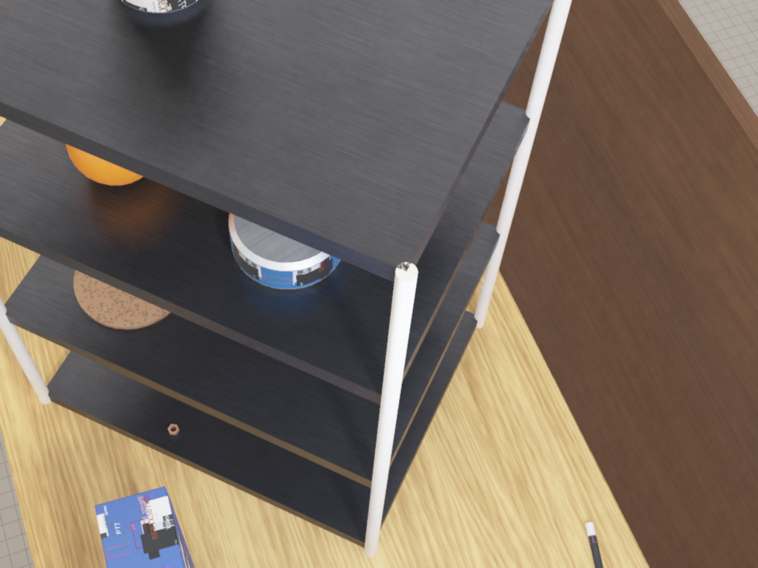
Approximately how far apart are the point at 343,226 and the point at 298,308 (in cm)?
18.4

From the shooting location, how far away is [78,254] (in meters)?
0.824

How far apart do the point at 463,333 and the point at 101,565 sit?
0.439m

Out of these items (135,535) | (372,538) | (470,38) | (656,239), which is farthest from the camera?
(656,239)

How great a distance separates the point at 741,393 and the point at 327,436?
0.479m

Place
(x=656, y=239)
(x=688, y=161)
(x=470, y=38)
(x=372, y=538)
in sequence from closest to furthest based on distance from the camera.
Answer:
(x=470, y=38) < (x=372, y=538) < (x=688, y=161) < (x=656, y=239)

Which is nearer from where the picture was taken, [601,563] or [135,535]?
[135,535]

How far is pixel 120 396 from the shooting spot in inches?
45.33

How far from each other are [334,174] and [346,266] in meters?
0.182

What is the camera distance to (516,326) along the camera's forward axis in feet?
4.038

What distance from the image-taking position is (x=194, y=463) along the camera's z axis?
111.9cm

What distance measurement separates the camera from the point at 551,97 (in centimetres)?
140.4

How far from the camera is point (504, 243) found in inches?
42.35

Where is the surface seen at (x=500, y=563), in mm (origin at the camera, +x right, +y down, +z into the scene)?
(120, 275, 1100)

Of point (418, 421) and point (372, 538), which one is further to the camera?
point (418, 421)

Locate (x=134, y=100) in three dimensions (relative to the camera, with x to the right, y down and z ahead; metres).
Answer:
(-0.148, -0.111, 0.675)

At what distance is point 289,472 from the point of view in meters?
1.118

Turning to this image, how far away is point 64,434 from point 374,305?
48.2 cm

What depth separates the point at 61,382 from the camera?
1.156m

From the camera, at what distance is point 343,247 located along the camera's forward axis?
0.633 metres

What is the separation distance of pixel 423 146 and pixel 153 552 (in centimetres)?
40.3

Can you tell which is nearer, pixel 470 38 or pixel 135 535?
pixel 470 38

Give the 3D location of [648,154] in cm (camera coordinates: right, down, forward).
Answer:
(29.2, -14.0, 120.8)
